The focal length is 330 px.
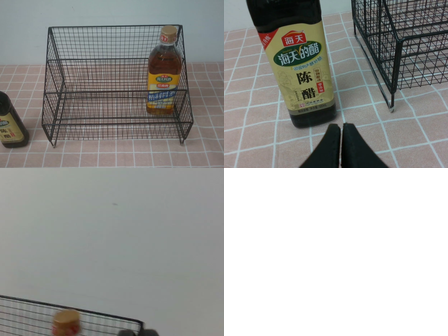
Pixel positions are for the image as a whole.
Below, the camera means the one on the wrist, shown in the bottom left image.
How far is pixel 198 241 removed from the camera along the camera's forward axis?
0.578 m

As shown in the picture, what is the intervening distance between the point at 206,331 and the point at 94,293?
0.783 feet

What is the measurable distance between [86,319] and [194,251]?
274 millimetres

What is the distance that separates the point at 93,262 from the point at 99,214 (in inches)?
3.88

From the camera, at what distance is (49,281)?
70.9 cm

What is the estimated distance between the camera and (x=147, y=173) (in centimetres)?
57.2

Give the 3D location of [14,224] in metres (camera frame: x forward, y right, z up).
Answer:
(0.691, -0.202, 0.056)

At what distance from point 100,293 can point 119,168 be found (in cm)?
25.4

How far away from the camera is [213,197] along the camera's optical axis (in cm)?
54.6

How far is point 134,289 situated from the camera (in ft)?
2.136

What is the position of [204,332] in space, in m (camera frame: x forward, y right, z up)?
(0.630, 0.182, -0.159)

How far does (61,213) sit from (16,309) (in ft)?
0.845

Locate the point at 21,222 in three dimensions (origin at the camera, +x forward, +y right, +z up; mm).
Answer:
(683, -184, 60)

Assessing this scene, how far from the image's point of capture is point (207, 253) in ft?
1.902

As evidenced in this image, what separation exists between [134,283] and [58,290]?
0.175 meters

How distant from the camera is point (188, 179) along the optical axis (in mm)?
551

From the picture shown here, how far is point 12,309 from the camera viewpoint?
0.757 m

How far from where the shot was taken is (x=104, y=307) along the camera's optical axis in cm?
68.6
